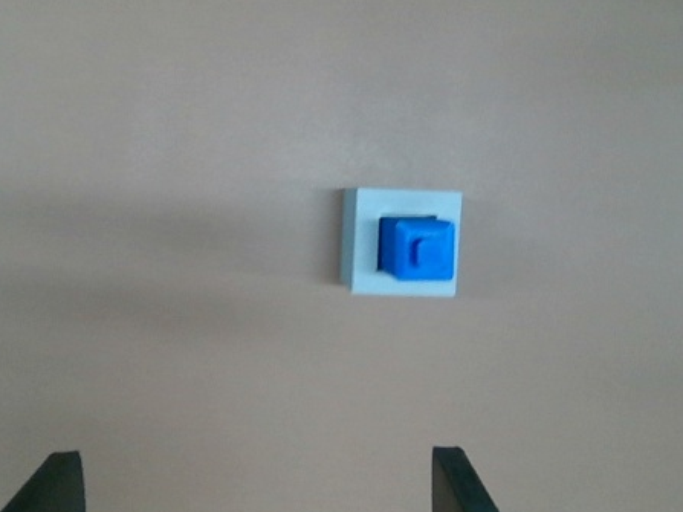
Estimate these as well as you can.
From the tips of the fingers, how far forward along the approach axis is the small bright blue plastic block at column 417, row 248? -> 32.3 cm.
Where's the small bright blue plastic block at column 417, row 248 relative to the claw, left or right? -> Right.
